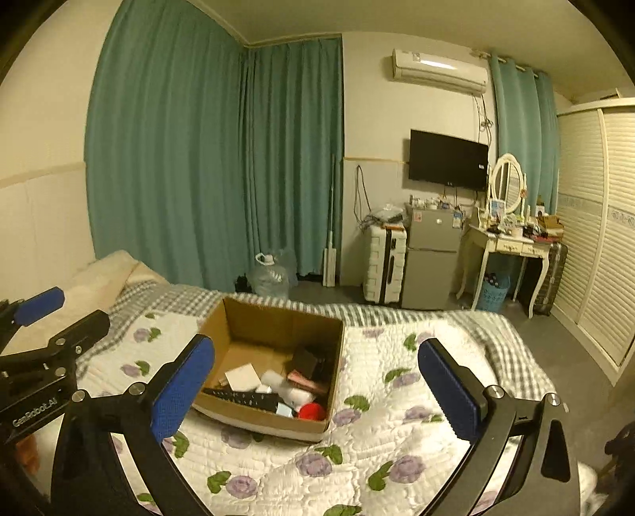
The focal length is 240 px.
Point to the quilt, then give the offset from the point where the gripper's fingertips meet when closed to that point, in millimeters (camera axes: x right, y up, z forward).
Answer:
(397, 457), offset (102, -208, 102)

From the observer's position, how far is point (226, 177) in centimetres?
185.9

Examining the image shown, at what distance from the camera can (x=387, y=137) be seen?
1828mm

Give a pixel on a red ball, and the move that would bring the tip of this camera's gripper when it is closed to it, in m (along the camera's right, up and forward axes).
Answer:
(310,412), offset (-0.009, -0.156, 0.154)

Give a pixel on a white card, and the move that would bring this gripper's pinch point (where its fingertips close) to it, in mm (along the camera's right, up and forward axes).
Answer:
[242, 376], offset (-125, -147, 237)

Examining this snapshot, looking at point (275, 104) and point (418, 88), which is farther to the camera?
point (275, 104)

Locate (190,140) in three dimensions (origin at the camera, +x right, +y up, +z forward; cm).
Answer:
(-84.4, 84.2, 132.8)

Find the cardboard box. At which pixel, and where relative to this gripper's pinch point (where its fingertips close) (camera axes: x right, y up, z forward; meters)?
(274, 423), offset (-0.053, -0.157, 0.126)

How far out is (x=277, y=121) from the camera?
1982 mm

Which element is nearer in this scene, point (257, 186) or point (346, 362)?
point (346, 362)

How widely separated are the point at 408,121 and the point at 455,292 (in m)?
1.604

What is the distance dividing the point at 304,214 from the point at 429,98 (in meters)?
1.603

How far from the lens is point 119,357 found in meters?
0.360

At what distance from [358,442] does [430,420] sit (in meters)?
0.109

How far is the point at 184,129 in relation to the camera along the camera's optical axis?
1.239m

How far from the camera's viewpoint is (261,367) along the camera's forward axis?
1.346 feet

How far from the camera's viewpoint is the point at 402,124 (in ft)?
5.752

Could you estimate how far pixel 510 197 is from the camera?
1.615 meters

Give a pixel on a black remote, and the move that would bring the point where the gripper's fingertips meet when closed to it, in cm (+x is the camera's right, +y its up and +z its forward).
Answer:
[242,398], offset (-10.9, -15.6, 18.0)

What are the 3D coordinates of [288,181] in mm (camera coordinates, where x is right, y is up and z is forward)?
(-260, 780, 2140)

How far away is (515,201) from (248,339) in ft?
7.724

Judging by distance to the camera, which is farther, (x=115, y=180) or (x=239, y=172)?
(x=239, y=172)
